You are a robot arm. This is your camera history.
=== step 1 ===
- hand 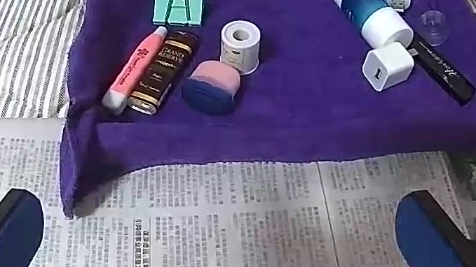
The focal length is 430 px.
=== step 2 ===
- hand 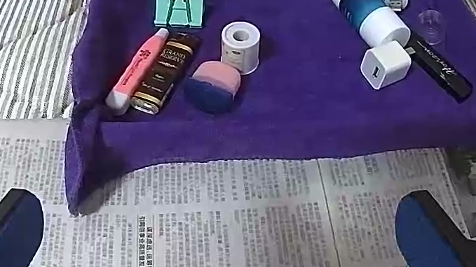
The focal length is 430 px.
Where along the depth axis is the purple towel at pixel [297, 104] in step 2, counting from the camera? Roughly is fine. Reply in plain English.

The purple towel at pixel [297, 104] in step 2 appears at a camera distance of 315mm.

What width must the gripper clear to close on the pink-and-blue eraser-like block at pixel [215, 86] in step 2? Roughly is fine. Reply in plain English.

A grasp on the pink-and-blue eraser-like block at pixel [215, 86] in step 2 requires a jaw opening of about 36mm.

